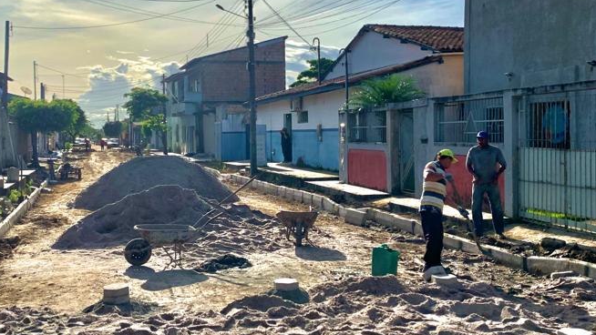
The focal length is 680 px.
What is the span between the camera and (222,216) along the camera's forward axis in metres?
13.2

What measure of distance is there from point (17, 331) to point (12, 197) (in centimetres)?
1189

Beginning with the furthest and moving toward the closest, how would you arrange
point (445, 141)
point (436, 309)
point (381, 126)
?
point (381, 126) → point (445, 141) → point (436, 309)

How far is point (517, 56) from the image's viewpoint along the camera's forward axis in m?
17.3

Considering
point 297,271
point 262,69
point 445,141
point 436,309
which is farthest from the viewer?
point 262,69

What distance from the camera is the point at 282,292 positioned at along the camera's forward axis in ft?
24.6

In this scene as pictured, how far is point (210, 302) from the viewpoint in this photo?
748 centimetres

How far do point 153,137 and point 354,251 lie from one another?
63.1 meters

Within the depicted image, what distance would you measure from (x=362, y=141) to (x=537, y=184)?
8.34 metres

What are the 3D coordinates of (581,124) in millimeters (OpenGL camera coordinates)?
(5732, 881, -13815)

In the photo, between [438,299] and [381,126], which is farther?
[381,126]

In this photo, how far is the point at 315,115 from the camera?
1101 inches

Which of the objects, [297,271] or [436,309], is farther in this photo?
[297,271]

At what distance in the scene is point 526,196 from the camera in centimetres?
1217

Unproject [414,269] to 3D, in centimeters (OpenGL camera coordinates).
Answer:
(157, -138, -929)

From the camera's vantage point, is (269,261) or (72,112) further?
(72,112)

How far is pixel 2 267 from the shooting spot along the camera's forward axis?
9937 millimetres

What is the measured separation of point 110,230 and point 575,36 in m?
10.9

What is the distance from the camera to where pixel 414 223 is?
1281cm

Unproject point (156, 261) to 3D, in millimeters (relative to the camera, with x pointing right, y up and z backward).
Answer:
(-2106, -1398, -10066)

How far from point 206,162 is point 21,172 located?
1481 cm

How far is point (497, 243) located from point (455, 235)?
1167mm

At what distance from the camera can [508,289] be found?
7992 millimetres
